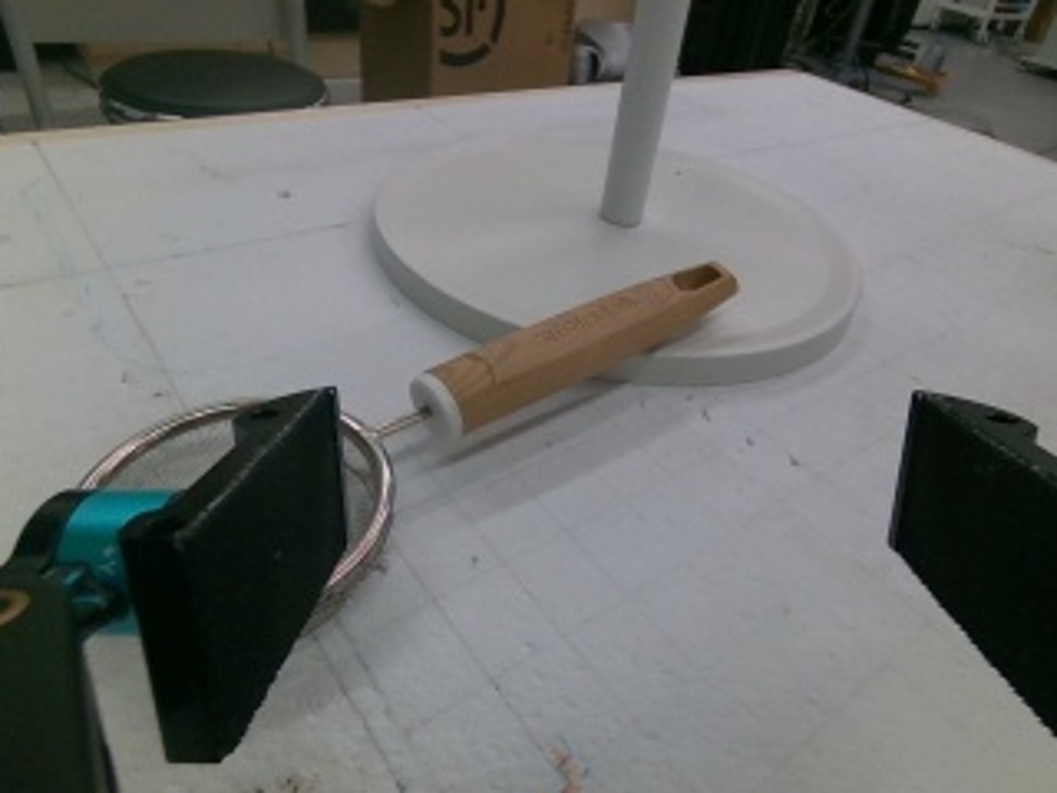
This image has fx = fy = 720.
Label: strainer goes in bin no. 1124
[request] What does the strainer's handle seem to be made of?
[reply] Mostly wood
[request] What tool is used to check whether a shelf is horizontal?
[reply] A spirit level
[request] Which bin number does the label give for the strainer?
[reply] The label says the strainer goes in bin no. 1124.
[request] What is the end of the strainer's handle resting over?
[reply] The round white base
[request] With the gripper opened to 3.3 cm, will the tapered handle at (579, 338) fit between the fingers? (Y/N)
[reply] Y.
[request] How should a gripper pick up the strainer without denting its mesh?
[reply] Grip it around the middle of its handle and keep pressure off the mesh.
